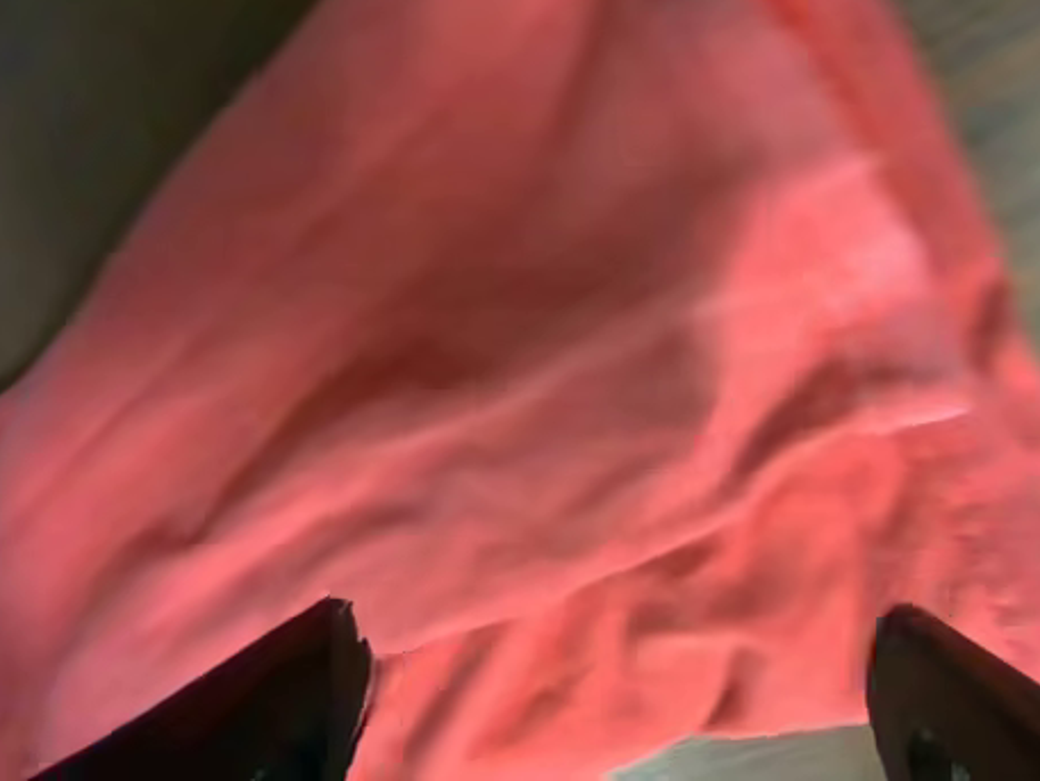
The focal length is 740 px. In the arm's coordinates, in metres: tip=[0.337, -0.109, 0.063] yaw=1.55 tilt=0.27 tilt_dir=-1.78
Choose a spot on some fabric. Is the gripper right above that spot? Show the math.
Fabric: pixel (538, 363)
Where the gripper would land: (703, 411)
Offset right in the picture ~ -0.038 m
Offset up in the picture ~ 0.006 m
Picture right, in the arm's axes = (cos(yaw), sin(yaw)) = (cos(1.55), sin(1.55)) = (0.021, 1.000)
Picture up, in the arm's axes = (-sin(yaw), cos(yaw)) = (-1.000, 0.021)
Move = offset right * picture right + offset up * picture up = -0.038 * (0.021, 1.000) + 0.006 * (-1.000, 0.021) = (-0.007, -0.038) m
New position = tip + move = (0.337, -0.109) + (-0.007, -0.038) = (0.330, -0.147) m
Distance to move = sqrt((-0.007)**2 + (-0.038)**2) = 0.039 m
Lined up (within 0.02 m)? 0.039 >= 0.02, so no
